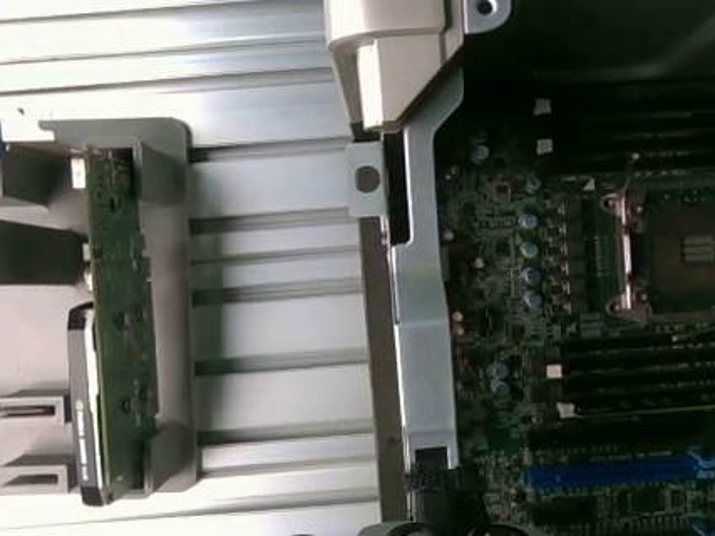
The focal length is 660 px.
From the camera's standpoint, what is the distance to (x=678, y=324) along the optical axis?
0.340 m

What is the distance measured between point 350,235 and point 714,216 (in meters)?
0.197

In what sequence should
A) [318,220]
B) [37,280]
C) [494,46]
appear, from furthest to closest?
1. [318,220]
2. [37,280]
3. [494,46]

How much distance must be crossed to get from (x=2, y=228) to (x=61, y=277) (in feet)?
0.200

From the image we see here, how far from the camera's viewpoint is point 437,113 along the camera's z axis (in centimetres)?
21.7

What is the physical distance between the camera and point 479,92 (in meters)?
0.347

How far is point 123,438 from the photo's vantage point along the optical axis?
31.3 cm

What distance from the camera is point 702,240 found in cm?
33.9

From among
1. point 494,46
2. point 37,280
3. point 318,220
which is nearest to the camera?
point 494,46

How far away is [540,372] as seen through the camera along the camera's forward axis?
0.344 metres

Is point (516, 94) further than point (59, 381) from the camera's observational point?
No

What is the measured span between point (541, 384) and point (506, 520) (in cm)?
7.6

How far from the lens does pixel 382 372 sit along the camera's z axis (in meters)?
0.352

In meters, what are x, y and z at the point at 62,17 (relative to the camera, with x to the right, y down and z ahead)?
(-0.165, -0.140, 0.385)

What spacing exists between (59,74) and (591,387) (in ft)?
1.116

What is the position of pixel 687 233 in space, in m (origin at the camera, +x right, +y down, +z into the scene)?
(0.176, -0.018, 0.340)

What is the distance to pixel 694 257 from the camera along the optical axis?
339mm

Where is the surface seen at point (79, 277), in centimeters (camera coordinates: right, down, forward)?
(-15.3, 0.5, 37.6)

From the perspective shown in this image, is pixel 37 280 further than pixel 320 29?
No

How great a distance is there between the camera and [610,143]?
1.118ft

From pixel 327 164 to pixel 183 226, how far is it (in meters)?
0.086

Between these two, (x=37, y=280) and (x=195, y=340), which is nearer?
(x=37, y=280)

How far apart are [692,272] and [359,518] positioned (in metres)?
0.228
